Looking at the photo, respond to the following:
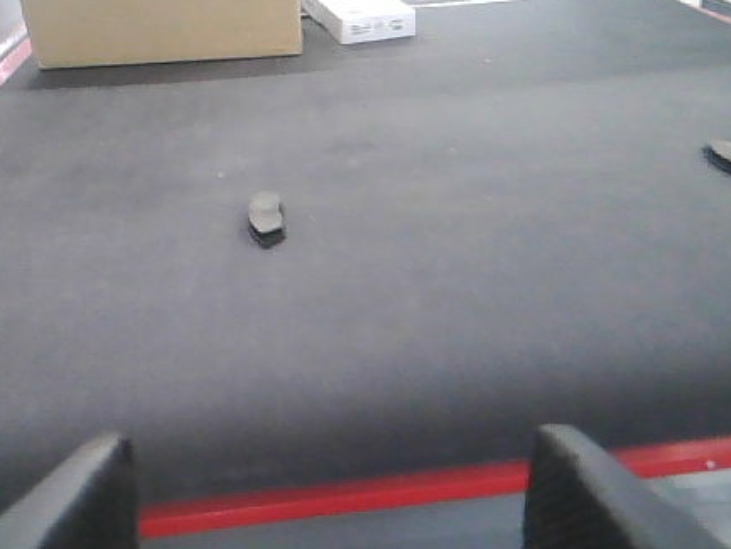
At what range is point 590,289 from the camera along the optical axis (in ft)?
2.289

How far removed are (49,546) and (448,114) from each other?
1.069 meters

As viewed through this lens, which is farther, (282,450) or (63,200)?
(63,200)

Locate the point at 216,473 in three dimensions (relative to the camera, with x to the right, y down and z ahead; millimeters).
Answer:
(-104, 140, 585)

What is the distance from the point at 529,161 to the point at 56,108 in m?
0.706

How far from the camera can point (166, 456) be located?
0.576 metres

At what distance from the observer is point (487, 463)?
614mm

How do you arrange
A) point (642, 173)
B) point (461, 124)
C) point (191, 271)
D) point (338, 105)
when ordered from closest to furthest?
point (191, 271), point (642, 173), point (461, 124), point (338, 105)

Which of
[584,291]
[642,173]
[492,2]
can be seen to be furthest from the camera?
[492,2]

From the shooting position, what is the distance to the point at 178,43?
141.1 cm

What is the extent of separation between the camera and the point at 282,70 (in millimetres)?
1356

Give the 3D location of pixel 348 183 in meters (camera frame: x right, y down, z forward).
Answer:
(-0.018, -0.100, 0.916)

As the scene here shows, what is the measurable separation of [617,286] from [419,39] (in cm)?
92.3

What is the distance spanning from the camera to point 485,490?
573 millimetres

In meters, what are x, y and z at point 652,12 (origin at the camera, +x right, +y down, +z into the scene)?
(0.537, -0.491, 1.595)

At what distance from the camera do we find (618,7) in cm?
164.0

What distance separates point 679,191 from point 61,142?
2.474 ft

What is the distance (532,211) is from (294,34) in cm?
74.1

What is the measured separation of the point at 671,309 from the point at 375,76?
0.748 metres

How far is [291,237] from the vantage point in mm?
804

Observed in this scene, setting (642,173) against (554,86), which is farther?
(554,86)

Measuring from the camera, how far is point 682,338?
0.640 metres

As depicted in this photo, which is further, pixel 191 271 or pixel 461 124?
pixel 461 124
